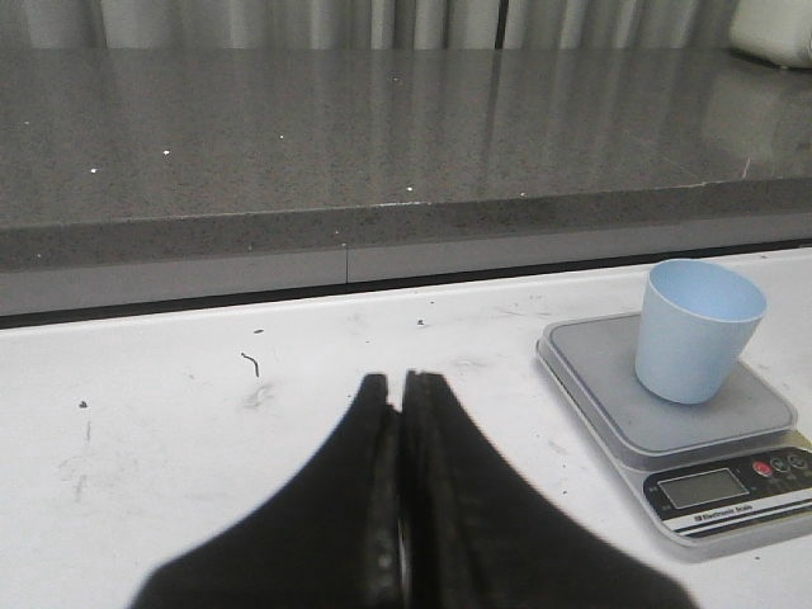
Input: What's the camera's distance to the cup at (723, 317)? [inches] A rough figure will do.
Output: roughly 17 in
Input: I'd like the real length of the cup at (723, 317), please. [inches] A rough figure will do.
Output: roughly 4 in
